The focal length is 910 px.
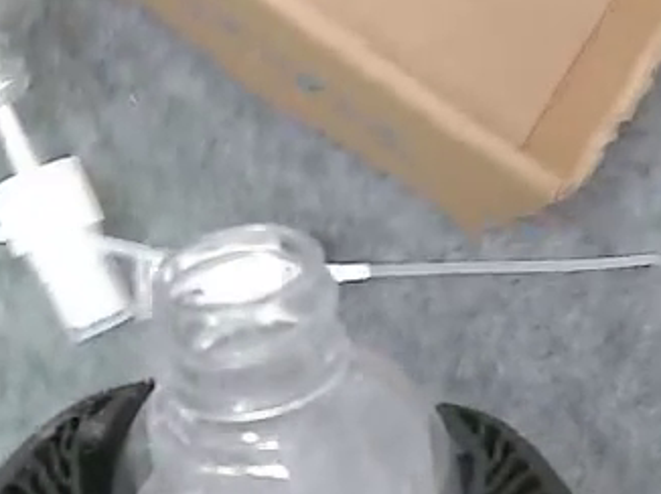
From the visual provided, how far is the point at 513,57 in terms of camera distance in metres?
0.273

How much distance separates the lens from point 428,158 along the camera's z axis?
0.229 metres

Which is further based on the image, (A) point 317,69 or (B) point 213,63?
(B) point 213,63

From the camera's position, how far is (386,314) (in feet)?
0.832

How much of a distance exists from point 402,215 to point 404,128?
0.047 m

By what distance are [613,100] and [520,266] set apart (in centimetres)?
6.0

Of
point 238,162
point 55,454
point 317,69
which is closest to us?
point 55,454

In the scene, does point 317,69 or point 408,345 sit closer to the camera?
point 317,69

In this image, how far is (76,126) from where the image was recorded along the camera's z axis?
0.804 ft

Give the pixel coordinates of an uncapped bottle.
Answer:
[248,484]

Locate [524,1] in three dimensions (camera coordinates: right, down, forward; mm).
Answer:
(58, -74, 277)

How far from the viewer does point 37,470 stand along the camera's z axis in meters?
0.111

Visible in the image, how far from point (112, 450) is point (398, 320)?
0.465ft

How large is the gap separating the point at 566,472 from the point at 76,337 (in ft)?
0.454

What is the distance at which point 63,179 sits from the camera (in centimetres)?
23.8

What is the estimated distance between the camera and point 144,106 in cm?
25.0

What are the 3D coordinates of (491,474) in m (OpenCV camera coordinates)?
(0.021, 0.029, 0.117)

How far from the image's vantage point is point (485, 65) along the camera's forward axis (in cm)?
27.1
